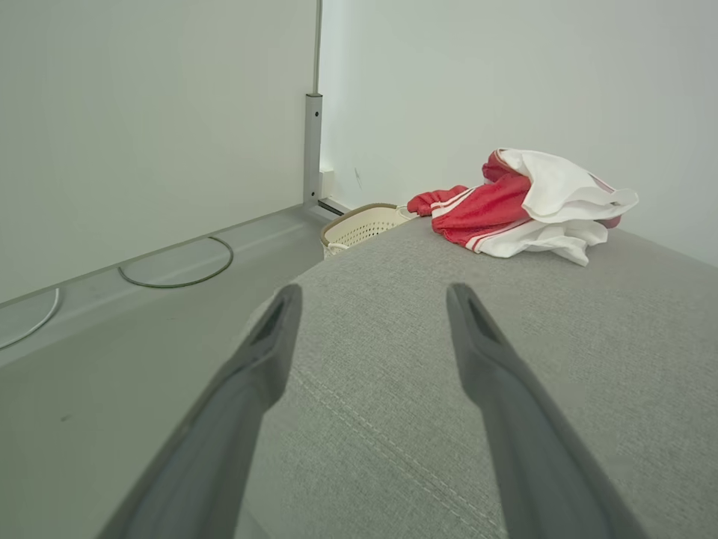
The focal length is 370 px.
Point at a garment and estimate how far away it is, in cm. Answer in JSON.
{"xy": [540, 208], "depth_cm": 36.8}
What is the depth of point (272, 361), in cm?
8.1
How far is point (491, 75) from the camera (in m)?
0.728
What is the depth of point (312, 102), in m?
0.924
